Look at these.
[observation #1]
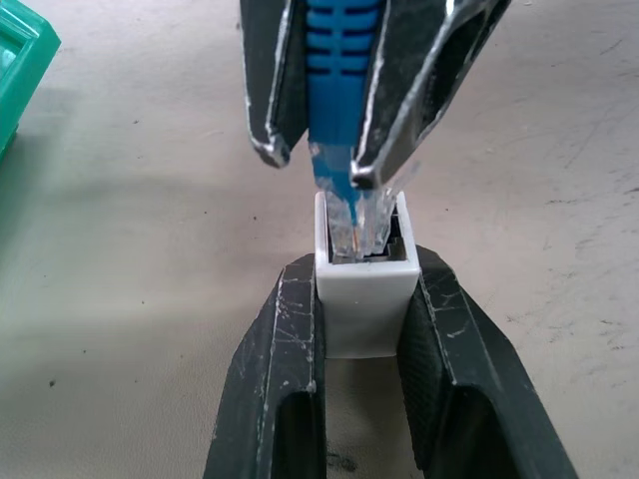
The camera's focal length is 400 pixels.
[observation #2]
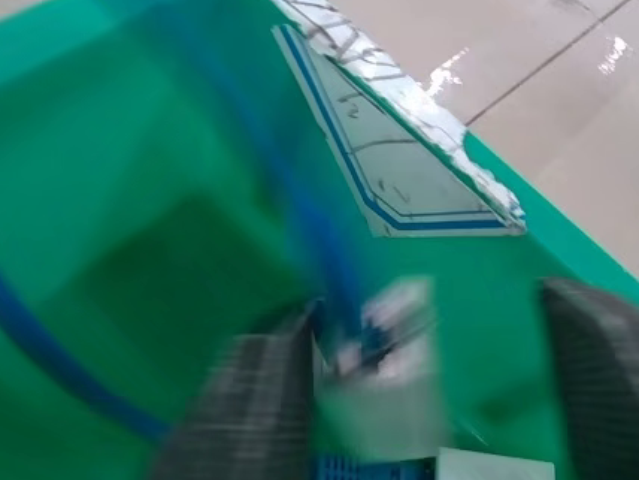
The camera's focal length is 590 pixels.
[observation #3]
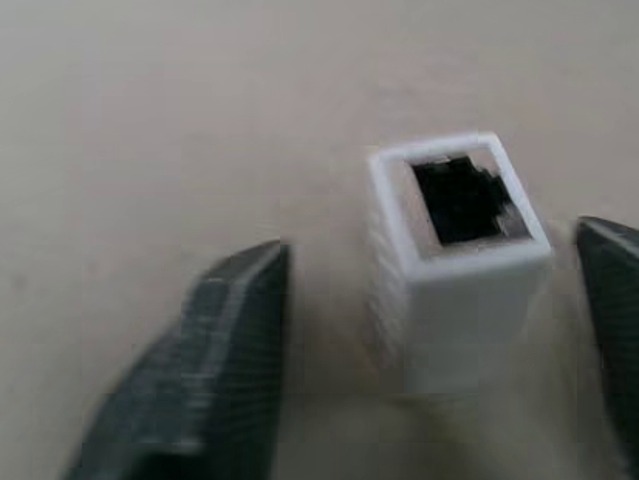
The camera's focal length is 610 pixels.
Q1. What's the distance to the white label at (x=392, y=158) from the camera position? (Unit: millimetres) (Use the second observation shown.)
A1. 143 mm.

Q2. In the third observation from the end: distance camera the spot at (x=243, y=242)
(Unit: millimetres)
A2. 106 mm.

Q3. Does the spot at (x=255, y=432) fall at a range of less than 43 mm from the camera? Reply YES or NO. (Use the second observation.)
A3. NO.

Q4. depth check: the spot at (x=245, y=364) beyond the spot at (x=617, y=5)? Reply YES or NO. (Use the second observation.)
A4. NO.

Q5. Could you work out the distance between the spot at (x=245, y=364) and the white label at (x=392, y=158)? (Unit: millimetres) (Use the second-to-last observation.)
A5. 81 mm.

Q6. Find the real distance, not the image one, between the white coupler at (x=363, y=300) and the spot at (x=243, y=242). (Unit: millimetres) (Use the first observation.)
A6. 44 mm.

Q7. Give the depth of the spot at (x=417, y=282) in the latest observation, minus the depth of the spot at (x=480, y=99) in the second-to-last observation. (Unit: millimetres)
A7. -179 mm.

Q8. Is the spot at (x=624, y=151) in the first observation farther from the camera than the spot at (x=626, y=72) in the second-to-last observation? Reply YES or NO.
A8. NO.

